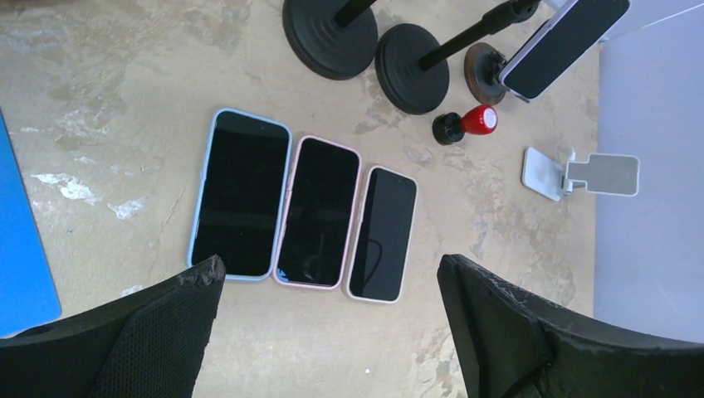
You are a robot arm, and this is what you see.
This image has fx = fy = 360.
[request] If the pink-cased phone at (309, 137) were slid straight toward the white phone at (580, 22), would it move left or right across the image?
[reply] right
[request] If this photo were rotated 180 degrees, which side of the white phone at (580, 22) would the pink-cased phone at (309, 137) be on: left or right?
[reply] right
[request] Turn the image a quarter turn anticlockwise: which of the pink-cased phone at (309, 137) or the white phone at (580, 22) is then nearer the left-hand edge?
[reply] the white phone
